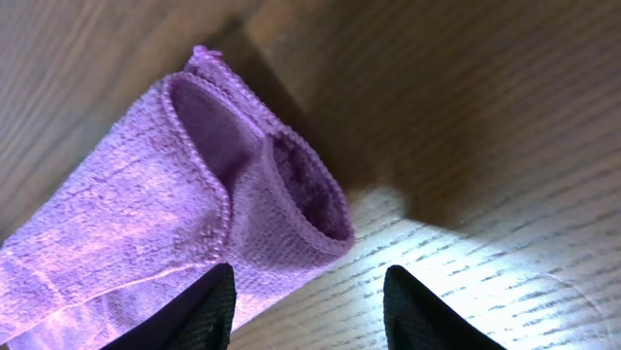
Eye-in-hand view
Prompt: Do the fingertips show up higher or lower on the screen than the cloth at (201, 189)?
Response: lower

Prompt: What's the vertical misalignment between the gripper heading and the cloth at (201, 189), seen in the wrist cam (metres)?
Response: 0.019 metres up

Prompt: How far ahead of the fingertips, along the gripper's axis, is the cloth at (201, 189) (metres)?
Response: 0.029 metres

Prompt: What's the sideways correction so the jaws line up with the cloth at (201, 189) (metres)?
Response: 0.038 metres to the left

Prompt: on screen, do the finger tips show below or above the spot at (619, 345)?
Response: above

